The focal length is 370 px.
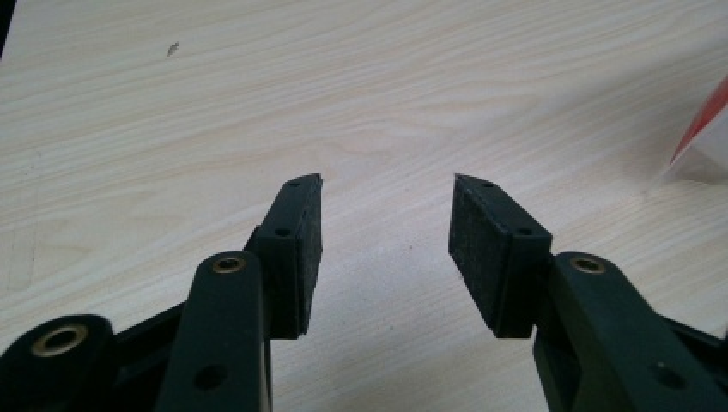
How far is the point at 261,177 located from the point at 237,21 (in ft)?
0.492

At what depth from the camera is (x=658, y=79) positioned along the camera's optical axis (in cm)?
21.5

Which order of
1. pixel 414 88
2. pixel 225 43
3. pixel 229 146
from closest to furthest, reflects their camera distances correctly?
pixel 229 146
pixel 414 88
pixel 225 43

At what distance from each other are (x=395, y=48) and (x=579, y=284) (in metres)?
0.208

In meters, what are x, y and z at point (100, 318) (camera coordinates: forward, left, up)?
(0.061, 0.043, -0.018)

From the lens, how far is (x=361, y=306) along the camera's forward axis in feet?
0.475

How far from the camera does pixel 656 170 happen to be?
0.178 metres

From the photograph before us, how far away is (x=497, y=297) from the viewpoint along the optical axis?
8.4 cm

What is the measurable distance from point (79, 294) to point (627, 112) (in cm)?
27.8

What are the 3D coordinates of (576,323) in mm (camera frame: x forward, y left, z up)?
(63, -36, -20)

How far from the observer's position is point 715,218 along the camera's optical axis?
162 mm

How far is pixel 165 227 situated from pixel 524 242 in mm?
154

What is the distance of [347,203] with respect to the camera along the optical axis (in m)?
0.173

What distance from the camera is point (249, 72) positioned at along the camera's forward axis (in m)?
0.231

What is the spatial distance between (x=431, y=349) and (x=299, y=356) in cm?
4.8

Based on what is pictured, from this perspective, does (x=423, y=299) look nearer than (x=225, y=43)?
Yes

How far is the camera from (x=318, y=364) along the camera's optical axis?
0.437 ft

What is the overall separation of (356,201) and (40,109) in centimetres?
20.1

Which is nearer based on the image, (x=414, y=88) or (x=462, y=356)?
(x=462, y=356)

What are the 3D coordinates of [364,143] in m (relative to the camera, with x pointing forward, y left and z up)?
(0.194, 0.000, 0.033)

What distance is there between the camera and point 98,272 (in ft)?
0.516

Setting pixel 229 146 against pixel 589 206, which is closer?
pixel 589 206

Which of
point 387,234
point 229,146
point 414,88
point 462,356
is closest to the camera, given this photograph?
point 462,356
